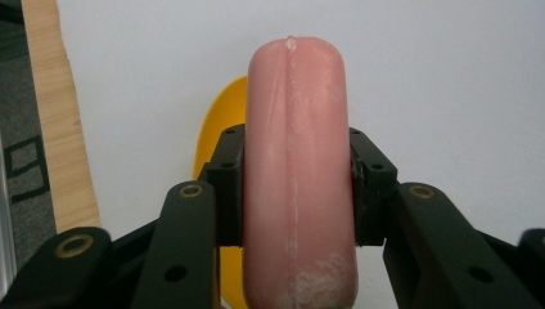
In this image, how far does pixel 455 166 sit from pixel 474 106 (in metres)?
0.06

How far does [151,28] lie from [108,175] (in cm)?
13.0

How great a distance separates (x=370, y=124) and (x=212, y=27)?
15.6cm

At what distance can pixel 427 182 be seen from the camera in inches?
7.88

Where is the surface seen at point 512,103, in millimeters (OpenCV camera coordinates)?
(189, -40, 219)

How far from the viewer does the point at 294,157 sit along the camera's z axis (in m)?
0.07

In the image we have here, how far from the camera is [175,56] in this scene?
0.23 metres

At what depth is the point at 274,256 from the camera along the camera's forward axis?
0.06 metres

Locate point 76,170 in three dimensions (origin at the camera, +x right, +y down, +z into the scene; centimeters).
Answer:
(-16.0, 1.3, 22.6)

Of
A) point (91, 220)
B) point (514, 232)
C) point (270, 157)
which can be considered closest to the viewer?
point (270, 157)

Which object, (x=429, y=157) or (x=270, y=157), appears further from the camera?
(x=429, y=157)

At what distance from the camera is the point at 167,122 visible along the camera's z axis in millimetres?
216

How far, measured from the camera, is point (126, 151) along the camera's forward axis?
0.686 feet

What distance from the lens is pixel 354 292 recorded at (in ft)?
0.21

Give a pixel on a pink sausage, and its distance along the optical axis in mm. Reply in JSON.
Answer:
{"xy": [296, 174], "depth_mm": 66}

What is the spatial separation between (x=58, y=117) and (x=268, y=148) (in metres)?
0.25

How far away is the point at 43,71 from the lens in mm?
252

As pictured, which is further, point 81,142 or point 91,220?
point 81,142
